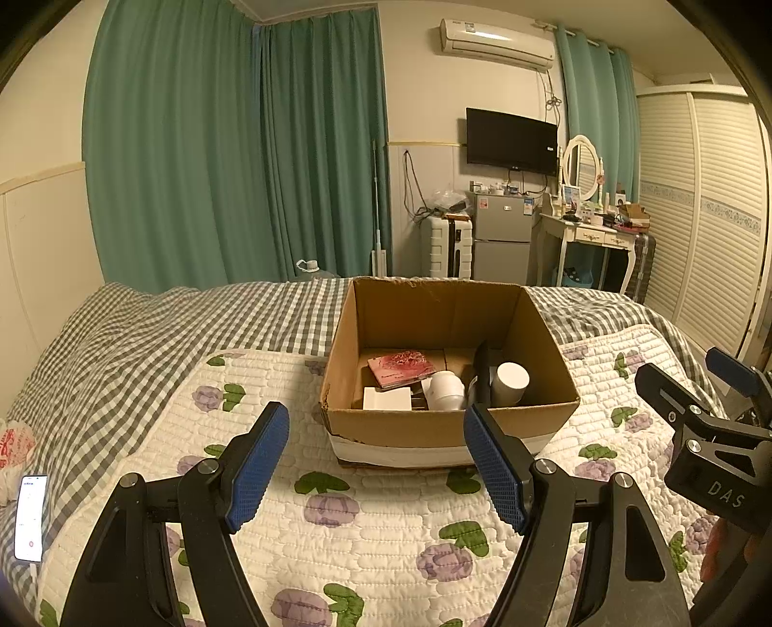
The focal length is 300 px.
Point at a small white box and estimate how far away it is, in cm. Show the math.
Pixel: (387, 398)
Endpoints: (363, 398), (410, 398)
Size in pixels = 410 - 363 = 47 px
Physical size ~ 5.2 cm
Distance = focal length * physical size / size in pixels = 300 * 5.2 / 47 = 33.2 cm
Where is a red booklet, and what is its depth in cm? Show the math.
Pixel: (401, 368)
Endpoints: (374, 375), (429, 361)
Size in pixels = sqrt((429 - 374)**2 + (375 - 361)**2) = 57 px
Physical size ~ 7.0 cm
Distance = focal length * physical size / size in pixels = 300 * 7.0 / 57 = 36.8 cm
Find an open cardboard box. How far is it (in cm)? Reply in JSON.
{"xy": [449, 425], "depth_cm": 21.3}
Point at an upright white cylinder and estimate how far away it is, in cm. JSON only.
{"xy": [509, 382], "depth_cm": 26.5}
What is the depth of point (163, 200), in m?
0.967
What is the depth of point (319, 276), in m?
1.662
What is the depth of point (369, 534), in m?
0.220
